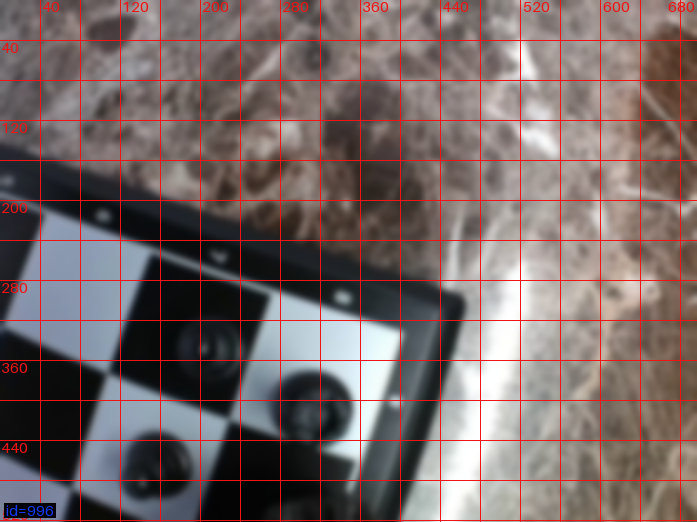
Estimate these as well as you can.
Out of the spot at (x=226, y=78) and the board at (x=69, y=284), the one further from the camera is the spot at (x=226, y=78).
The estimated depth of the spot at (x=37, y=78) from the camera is 0.148 metres.
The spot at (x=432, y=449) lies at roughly 0.142 metres from the camera.
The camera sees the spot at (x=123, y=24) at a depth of 0.155 metres.
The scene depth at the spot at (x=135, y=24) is 0.155 metres.
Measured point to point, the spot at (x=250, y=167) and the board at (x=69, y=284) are 0.060 metres apart.
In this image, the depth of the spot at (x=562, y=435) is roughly 0.147 metres.
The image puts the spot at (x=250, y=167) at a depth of 0.151 metres.
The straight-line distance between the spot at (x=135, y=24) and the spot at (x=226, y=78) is 0.038 metres.
